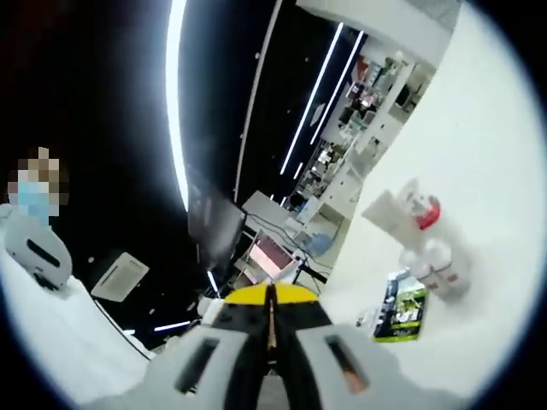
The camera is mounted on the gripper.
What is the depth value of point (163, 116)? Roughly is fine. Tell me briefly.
It's about 1.6 m away.
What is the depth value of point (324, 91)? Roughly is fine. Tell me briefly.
It's about 4.6 m away.
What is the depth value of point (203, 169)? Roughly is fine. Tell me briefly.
It's about 3.0 m away.
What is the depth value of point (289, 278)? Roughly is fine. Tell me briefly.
It's about 0.8 m away.
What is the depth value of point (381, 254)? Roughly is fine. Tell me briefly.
It's about 0.4 m away.
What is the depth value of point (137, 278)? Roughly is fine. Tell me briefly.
It's about 2.2 m away.
